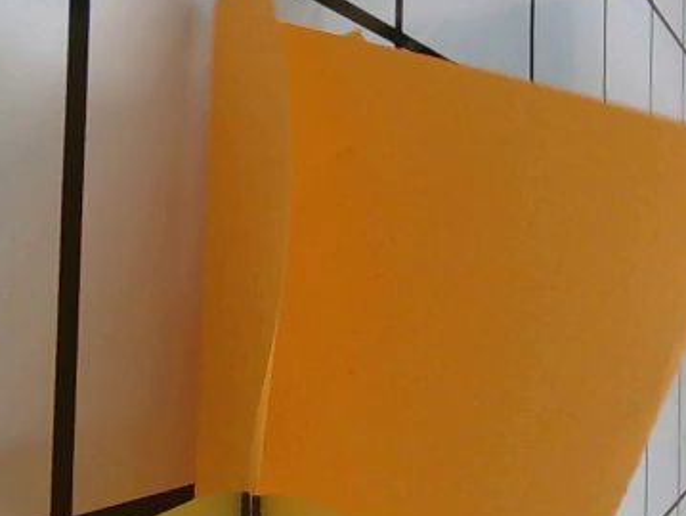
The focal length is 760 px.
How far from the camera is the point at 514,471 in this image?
11.2cm

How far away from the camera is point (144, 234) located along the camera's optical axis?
120mm

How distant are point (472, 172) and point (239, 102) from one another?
3.9 cm

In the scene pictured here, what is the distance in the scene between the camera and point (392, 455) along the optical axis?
11.4 centimetres

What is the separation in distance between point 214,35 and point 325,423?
70 millimetres

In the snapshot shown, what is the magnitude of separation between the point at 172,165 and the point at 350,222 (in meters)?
0.032

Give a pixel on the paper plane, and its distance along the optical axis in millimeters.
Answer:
[474,310], 111 millimeters

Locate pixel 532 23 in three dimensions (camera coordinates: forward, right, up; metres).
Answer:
(0.279, 0.067, 0.083)

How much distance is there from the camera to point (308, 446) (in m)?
0.117

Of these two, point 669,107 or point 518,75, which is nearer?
point 518,75

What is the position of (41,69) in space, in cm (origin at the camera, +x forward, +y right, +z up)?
(10.3, -4.3, 2.7)

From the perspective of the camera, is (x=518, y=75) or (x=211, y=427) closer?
(x=211, y=427)

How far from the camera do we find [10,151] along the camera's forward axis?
0.099 m

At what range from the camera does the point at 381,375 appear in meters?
0.116

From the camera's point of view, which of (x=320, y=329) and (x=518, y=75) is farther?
(x=518, y=75)

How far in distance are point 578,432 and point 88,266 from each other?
0.245 feet

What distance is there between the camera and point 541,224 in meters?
0.108

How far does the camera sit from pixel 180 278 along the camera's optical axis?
0.419 ft
